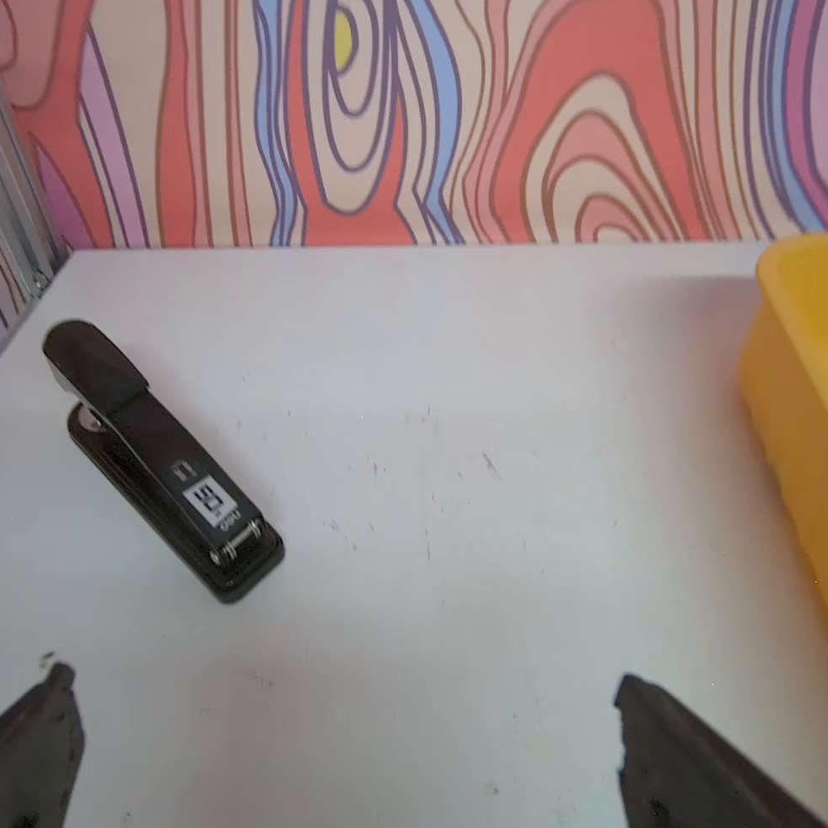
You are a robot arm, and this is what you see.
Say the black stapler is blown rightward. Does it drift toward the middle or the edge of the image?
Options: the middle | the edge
the middle
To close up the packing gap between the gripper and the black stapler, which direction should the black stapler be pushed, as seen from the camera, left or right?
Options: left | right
right
